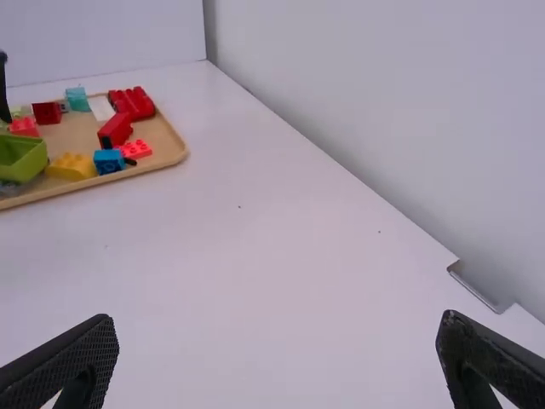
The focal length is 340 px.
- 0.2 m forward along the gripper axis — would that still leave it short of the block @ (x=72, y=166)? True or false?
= True.
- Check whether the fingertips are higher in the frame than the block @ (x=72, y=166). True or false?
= False.
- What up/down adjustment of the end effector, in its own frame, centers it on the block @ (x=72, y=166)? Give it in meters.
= down 0.065
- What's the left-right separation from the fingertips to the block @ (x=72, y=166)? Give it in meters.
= left 0.261
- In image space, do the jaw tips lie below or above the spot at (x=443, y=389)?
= Above.
